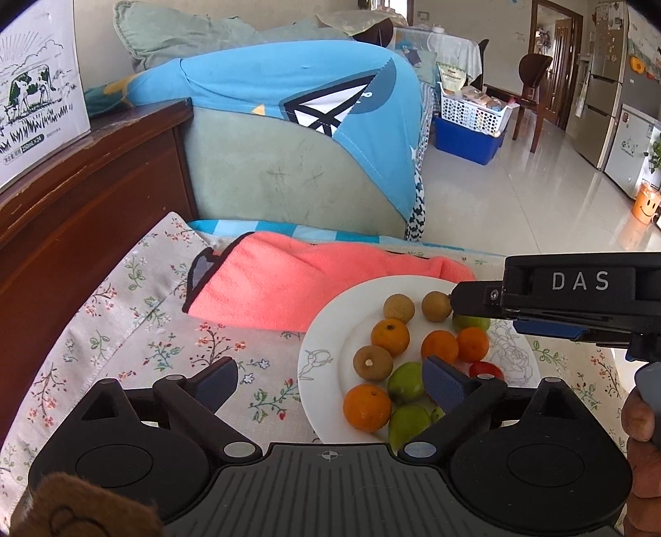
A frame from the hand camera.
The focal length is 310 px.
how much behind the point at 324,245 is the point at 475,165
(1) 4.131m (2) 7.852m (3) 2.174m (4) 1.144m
4
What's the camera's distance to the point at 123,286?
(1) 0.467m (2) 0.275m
2
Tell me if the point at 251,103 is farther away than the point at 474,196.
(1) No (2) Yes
1
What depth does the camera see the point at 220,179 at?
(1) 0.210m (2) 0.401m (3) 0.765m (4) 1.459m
2
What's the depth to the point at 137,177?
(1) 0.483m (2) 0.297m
2
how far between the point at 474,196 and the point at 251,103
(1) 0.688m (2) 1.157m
2
